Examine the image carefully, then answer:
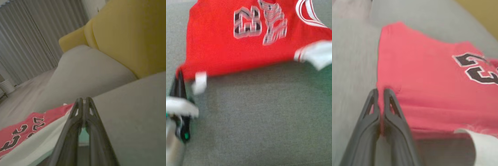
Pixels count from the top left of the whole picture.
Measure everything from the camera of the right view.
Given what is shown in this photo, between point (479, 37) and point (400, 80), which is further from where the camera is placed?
point (479, 37)

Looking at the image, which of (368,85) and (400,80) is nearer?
(368,85)

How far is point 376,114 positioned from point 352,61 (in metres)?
0.105

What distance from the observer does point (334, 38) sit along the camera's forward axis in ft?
0.599

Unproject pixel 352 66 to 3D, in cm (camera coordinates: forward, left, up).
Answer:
(16.0, 6.4, 1.7)

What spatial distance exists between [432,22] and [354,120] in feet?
1.564

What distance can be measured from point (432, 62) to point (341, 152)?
167mm

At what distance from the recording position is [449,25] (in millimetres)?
571

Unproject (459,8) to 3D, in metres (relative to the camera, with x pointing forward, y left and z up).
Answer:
(0.904, -0.230, 0.393)

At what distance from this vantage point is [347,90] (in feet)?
0.439

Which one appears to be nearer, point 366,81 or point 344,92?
point 344,92

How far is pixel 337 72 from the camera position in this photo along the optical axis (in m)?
0.144

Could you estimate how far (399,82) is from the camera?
0.170 meters

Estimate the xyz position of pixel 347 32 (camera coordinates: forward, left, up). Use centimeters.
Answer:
(21.1, 9.3, 7.1)

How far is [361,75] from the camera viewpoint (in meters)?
0.157

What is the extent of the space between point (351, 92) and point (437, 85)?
0.097 m

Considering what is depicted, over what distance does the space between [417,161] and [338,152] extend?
0.063m

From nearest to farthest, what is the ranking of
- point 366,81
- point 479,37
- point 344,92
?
point 344,92, point 366,81, point 479,37

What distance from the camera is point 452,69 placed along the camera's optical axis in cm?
23.5

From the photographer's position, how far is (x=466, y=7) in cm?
119.9

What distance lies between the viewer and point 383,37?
0.786ft

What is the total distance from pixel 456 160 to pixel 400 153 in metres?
0.095

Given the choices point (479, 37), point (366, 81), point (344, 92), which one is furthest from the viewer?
point (479, 37)
